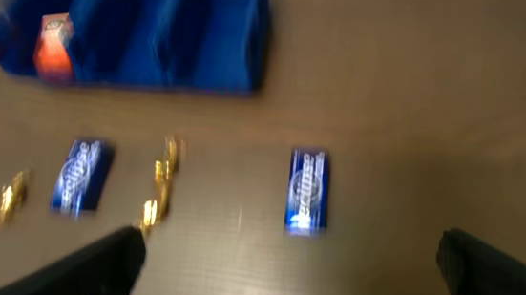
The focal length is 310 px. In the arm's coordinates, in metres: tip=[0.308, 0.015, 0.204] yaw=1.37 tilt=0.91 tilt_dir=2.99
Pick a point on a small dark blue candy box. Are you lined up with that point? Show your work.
Small dark blue candy box: at (84, 171)
Where the gripper would land if lowered vertically: (310, 256)
Error right in the picture: about -0.235 m
Error up in the picture: about 0.074 m
Picture right, in the arm's axes = (cos(yaw), sin(yaw)) = (cos(1.37), sin(1.37)) = (0.199, 0.980)
Picture up, in the arm's axes = (-sin(yaw), cos(yaw)) = (-0.980, 0.199)
Move = error right * picture right + error up * picture up = -0.235 * (0.199, 0.980) + 0.074 * (-0.980, 0.199) = (-0.119, -0.216) m
New position = tip + move = (0.308, 0.015) + (-0.119, -0.216) = (0.189, -0.201) m
Length of the move = sqrt((-0.119)^2 + (-0.216)^2) = 0.247 m
Lined up (within 0.02 m)? 0.247 >= 0.02, so no
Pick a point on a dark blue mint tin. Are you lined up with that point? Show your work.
Dark blue mint tin: at (309, 173)
Where the gripper would land if lowered vertically: (310, 256)
Error right in the picture: about -0.001 m
Error up in the picture: about 0.075 m
Picture right, in the arm's axes = (cos(yaw), sin(yaw)) = (cos(1.37), sin(1.37)) = (0.199, 0.980)
Picture up, in the arm's axes = (-sin(yaw), cos(yaw)) = (-0.980, 0.199)
Move = error right * picture right + error up * picture up = -0.001 * (0.199, 0.980) + 0.075 * (-0.980, 0.199) = (-0.074, 0.014) m
New position = tip + move = (0.308, 0.015) + (-0.074, 0.014) = (0.234, 0.029) m
Length of the move = sqrt((-0.074)^2 + 0.014^2) = 0.075 m
Lined up (within 0.02 m)? 0.075 >= 0.02, so no
